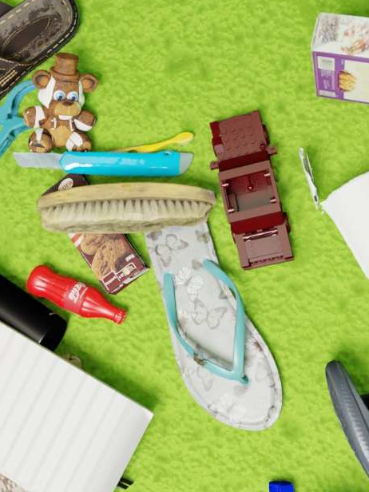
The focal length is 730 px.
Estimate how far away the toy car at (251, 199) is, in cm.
78.5
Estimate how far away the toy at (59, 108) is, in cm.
85.1
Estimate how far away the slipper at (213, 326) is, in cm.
78.3
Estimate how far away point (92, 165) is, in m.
0.829
